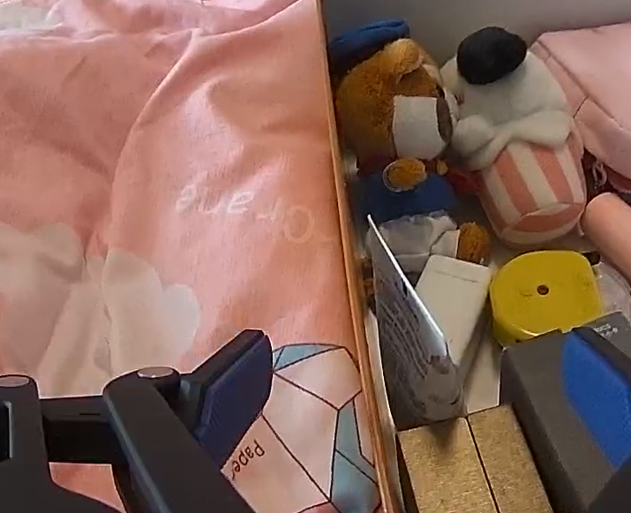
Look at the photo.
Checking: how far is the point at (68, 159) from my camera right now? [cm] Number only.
39.2
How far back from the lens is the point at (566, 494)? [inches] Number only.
7.3
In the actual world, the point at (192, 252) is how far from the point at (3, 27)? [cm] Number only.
27.1
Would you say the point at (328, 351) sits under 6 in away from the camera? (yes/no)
no
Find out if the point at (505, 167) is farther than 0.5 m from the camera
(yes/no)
no
